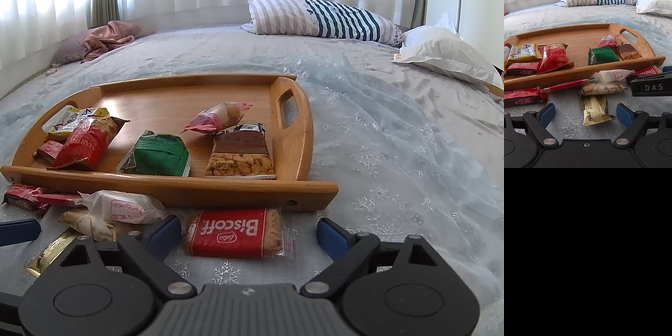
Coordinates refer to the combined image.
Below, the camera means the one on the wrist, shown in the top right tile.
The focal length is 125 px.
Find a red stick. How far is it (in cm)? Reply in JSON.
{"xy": [567, 85], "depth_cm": 17.4}
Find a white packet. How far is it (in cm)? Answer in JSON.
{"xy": [614, 75], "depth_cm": 17.5}
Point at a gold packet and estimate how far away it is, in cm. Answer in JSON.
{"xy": [595, 110], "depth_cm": 14.1}
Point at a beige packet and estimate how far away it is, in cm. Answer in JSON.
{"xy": [602, 89], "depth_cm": 17.0}
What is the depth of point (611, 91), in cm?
17.2
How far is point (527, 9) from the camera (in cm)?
113.2
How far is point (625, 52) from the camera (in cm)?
25.0
